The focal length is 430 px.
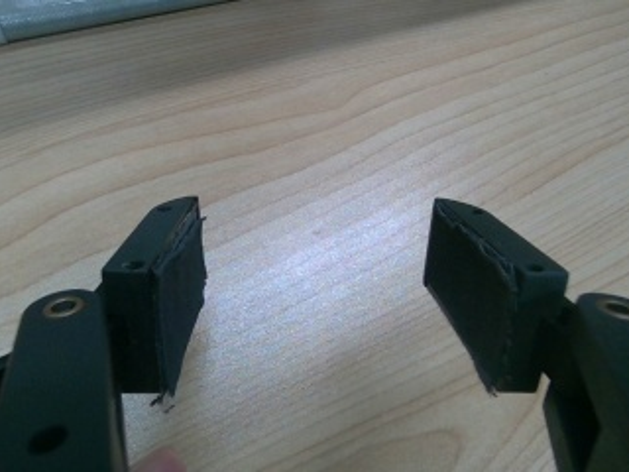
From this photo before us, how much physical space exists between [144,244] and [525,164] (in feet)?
0.554

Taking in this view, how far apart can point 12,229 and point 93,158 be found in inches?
1.36

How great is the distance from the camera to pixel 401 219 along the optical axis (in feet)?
0.527

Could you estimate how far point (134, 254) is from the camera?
76 mm

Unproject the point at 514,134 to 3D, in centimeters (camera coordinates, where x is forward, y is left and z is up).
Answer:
(19.8, -9.0, 4.6)

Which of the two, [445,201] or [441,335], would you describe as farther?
[441,335]

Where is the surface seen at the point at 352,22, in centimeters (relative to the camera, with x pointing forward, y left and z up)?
(21.1, -1.9, 10.5)

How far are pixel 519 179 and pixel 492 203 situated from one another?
21 millimetres

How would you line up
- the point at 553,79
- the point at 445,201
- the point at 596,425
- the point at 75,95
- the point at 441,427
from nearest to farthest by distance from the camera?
the point at 596,425 → the point at 445,201 → the point at 441,427 → the point at 75,95 → the point at 553,79

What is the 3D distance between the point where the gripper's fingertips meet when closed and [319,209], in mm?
44

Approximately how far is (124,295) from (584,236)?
0.578ft

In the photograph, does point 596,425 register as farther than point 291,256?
No

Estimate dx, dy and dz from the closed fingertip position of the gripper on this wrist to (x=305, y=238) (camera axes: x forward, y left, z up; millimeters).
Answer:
(34, 6, 7)

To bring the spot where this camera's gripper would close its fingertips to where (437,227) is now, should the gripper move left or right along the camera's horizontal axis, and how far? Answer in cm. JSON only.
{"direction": "right", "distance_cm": 2.6}

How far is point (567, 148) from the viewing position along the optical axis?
20.1 centimetres

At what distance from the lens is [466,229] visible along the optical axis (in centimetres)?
9.2

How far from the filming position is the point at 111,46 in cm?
16.9

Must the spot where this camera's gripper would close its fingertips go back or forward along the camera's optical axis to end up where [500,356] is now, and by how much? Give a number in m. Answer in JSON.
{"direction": "back", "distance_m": 0.032}

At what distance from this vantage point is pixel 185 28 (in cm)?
18.3

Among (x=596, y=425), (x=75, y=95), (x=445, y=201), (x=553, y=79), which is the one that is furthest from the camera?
(x=553, y=79)

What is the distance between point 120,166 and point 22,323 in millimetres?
90

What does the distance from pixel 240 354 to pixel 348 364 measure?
0.033 meters

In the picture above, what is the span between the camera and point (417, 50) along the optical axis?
21.2 centimetres

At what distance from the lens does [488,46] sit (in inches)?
8.95

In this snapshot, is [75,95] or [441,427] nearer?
[441,427]

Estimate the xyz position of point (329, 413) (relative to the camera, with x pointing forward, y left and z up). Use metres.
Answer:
(0.122, -0.004, -0.051)

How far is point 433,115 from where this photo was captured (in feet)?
0.630
